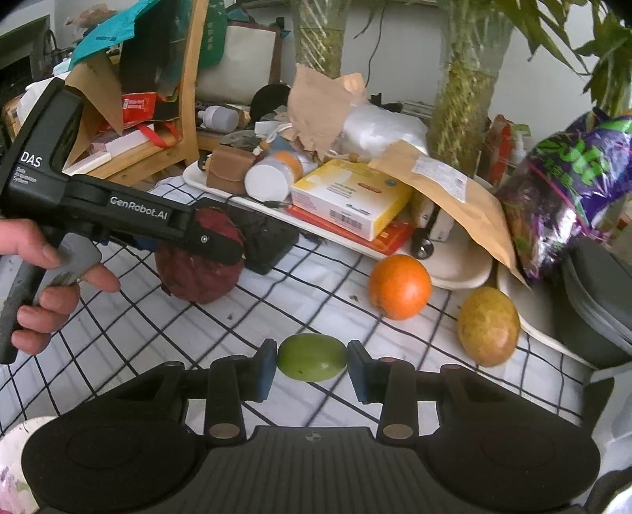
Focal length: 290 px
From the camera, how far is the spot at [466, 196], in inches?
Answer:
10.1
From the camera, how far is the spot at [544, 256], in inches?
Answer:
8.9
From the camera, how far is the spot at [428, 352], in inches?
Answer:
8.6
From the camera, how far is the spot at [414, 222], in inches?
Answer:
12.6
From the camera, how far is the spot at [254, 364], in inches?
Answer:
3.9
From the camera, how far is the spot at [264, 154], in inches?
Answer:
13.2
